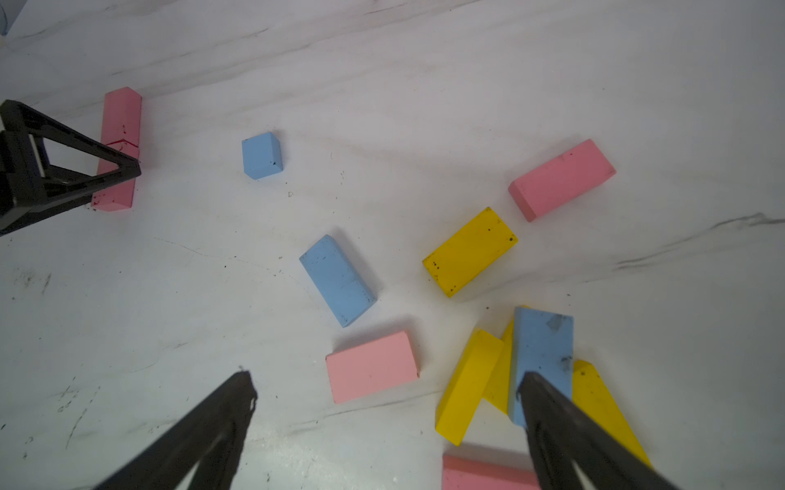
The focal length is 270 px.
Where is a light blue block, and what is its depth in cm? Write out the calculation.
Location: (263, 162)
Edges: (255, 136), (267, 175)
Apparent size = √((267 - 255)² + (175 - 136)²) = 41 px
True size ≈ 3.4 cm
Distance = focal length · true size / apparent size = 270 · 3.4 / 41 = 22.4 cm
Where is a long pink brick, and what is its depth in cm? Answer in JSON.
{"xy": [464, 475], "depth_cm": 16.2}
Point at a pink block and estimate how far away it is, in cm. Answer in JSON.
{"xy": [582, 167], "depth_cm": 19.1}
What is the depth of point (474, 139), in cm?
22.4
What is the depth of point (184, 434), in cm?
6.8
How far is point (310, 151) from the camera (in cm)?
24.8
